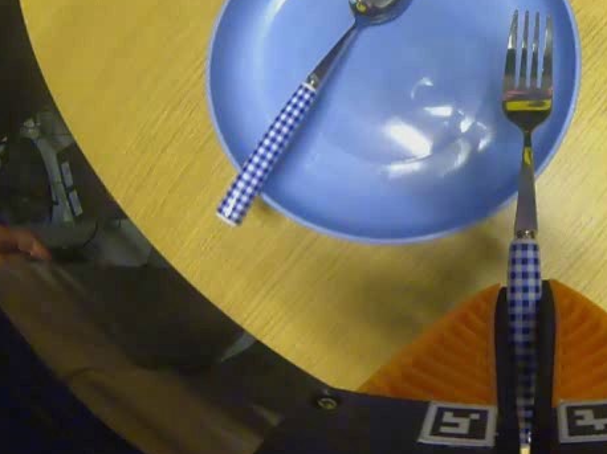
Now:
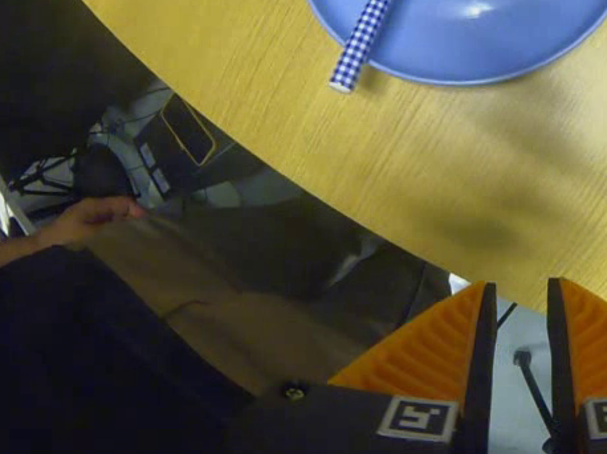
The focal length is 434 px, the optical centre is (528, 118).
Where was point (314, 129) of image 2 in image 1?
[205, 242]
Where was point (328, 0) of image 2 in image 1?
[231, 114]
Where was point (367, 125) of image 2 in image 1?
[257, 252]
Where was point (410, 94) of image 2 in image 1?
[303, 231]
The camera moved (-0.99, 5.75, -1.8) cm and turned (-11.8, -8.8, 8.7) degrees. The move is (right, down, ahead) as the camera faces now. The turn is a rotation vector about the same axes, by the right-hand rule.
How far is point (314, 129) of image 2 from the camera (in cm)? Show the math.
Match in image 1: (205, 242)
Lens distortion: too large to triangulate
Depth ≈ 25.5 cm
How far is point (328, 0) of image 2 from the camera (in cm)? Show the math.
Match in image 1: (231, 114)
Lens distortion: too large to triangulate
Depth ≈ 23.3 cm
